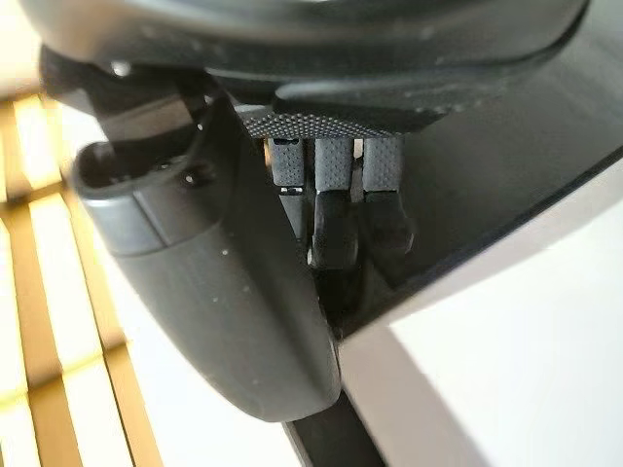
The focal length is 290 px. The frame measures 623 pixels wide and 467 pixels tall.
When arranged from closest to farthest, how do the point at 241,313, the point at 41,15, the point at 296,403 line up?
the point at 41,15, the point at 241,313, the point at 296,403

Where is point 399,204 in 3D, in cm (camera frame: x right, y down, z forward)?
(3.9, -1.7, 12.5)

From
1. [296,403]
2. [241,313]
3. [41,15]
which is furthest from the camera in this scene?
[296,403]

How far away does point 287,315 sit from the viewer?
0.07m

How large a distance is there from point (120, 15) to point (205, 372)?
0.07 m

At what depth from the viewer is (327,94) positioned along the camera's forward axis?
2.46 inches

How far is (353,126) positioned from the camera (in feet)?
0.28

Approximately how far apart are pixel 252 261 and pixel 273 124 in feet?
0.14

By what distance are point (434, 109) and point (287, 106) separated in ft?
0.11

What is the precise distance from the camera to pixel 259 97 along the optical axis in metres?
0.06

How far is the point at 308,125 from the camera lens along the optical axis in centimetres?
8.5

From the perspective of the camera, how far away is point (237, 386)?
82 millimetres

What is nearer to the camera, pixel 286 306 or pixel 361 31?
pixel 361 31

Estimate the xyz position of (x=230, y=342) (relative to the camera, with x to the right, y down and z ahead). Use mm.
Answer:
(-18, 23, 69)

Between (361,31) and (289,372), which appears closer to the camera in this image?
(361,31)

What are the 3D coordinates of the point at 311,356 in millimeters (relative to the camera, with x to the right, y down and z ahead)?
(1, 32, 85)

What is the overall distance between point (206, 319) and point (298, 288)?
0.073ft

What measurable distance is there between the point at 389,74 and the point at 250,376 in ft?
0.25

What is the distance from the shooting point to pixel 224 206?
0.05 m

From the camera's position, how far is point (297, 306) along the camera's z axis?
0.07 metres

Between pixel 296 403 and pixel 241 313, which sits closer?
pixel 241 313

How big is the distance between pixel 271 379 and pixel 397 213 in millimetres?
80

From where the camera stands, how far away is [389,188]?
128 millimetres
